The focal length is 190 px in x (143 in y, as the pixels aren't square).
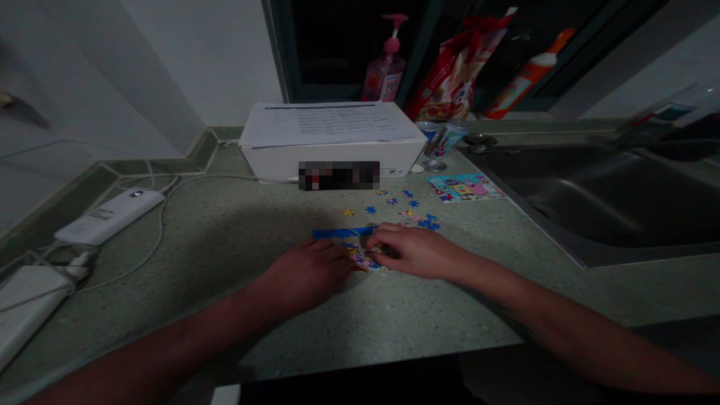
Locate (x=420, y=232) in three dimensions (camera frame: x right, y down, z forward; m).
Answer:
(0.082, 0.056, 0.273)

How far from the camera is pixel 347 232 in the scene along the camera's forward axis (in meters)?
0.345

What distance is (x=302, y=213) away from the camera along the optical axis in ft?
1.191

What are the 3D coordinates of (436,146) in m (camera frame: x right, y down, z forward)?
(0.194, -0.190, 0.524)

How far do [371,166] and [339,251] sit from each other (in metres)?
0.247

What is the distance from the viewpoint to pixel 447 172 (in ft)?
1.669

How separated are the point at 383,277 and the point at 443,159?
43.3 cm

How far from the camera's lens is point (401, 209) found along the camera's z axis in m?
0.400

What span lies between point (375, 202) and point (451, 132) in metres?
0.287

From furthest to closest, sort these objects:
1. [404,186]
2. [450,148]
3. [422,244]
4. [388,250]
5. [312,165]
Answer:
[450,148]
[404,186]
[312,165]
[388,250]
[422,244]

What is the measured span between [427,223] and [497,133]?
55.1cm

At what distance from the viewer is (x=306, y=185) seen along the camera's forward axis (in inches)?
15.23

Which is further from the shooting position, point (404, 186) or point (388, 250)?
point (404, 186)

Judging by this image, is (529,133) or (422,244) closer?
(422,244)

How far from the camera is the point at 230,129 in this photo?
493mm

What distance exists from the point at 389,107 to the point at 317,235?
426 millimetres

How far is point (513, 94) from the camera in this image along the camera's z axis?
583mm

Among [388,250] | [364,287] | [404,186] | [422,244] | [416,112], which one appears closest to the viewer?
[422,244]

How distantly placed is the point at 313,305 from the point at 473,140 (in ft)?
2.215

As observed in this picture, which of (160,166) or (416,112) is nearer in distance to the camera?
(160,166)

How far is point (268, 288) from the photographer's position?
200 mm

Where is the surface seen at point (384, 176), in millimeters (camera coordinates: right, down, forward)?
(56, -80, 459)

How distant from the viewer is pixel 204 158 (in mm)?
424
